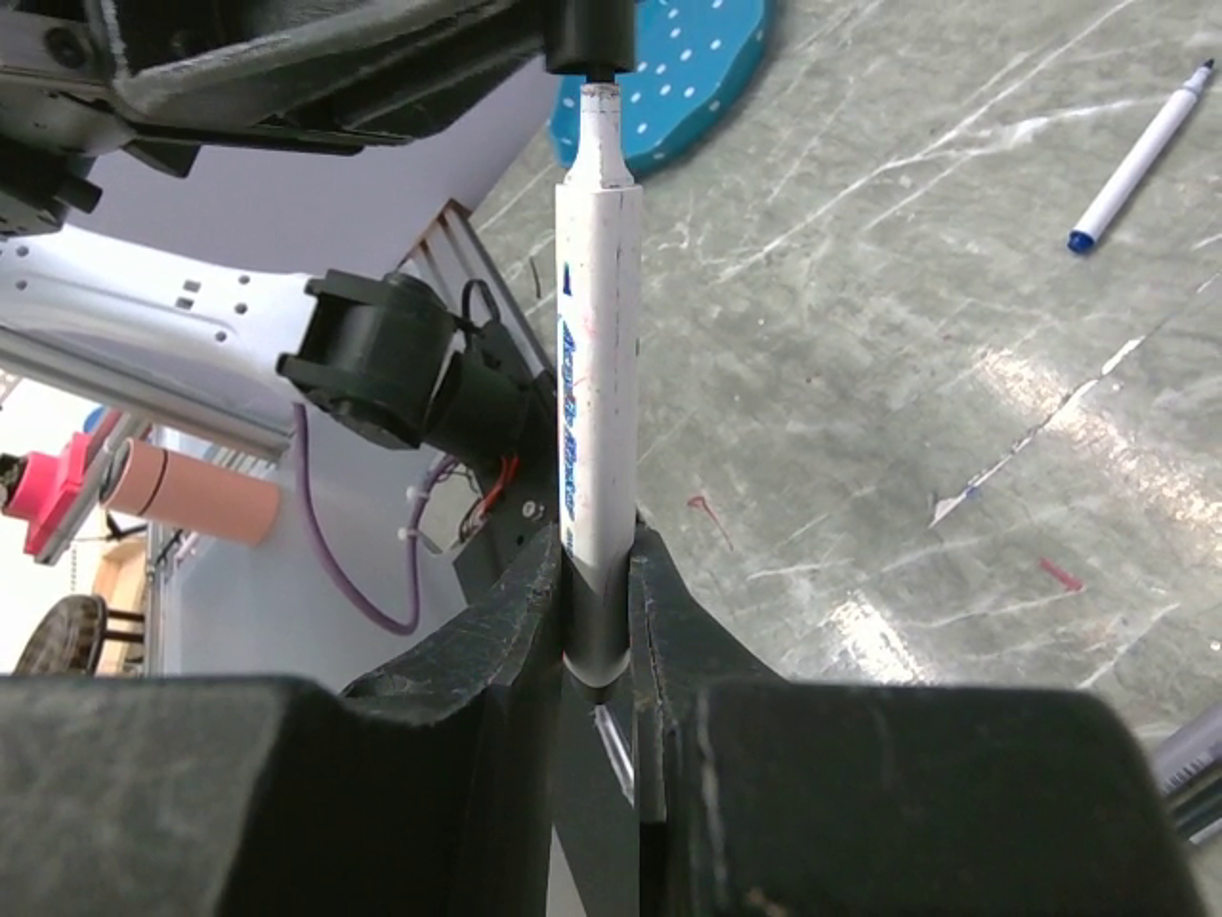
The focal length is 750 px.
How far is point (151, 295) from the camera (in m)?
0.394
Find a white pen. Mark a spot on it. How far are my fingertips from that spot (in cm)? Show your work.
Where the fingertips would meet: at (598, 548), depth ≈ 14.9 cm
White pen: at (600, 191), depth ≈ 10.3 cm
Forward = object depth - fingertip depth = 10.3 - 14.9 = -4.6 cm
Right of the fingertips ≈ 0.2 cm
Down from the fingertips ≈ -5.5 cm
Total distance = √(forward² + right² + down²) = √((-4.6)² + 0.2² + (-5.5)²) = 7.2 cm
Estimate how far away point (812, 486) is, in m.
0.349
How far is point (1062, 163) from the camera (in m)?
0.323
